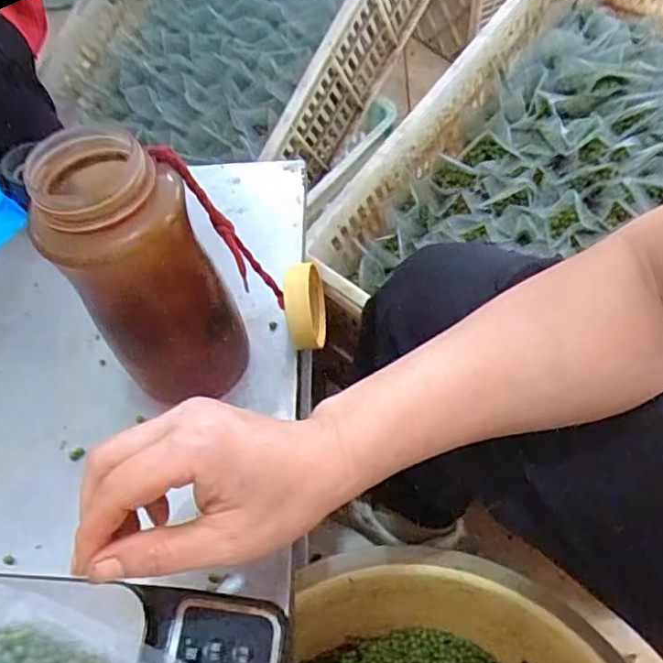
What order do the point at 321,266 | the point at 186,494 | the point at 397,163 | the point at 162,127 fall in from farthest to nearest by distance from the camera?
the point at 162,127 > the point at 397,163 > the point at 321,266 > the point at 186,494

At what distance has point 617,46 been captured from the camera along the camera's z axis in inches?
31.00

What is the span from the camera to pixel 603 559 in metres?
0.398

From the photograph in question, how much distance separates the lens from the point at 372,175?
73.3 centimetres

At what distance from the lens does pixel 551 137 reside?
771mm

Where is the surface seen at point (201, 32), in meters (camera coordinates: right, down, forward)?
(-0.177, -0.406, 0.826)

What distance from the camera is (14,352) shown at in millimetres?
491

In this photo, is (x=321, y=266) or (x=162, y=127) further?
(x=162, y=127)

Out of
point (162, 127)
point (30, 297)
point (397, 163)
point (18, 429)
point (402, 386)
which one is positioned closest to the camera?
point (402, 386)

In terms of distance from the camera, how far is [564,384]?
331 mm

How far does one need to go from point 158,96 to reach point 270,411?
0.584 metres

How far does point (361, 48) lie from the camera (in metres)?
0.804

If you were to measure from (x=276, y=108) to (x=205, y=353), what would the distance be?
1.492 feet

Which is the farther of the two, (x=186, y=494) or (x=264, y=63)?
(x=264, y=63)

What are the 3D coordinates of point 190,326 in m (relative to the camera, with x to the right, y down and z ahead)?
(-0.095, -0.003, 0.412)

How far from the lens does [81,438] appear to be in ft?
1.460

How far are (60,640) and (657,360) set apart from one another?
0.343 meters

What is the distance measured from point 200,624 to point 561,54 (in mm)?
778

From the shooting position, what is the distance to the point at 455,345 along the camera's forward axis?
0.341 meters

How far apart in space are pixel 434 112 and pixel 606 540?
56.1 centimetres

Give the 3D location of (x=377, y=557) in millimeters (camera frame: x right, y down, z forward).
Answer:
(35, 173, 465)

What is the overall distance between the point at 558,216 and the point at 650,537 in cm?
45.1

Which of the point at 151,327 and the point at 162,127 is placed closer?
the point at 151,327
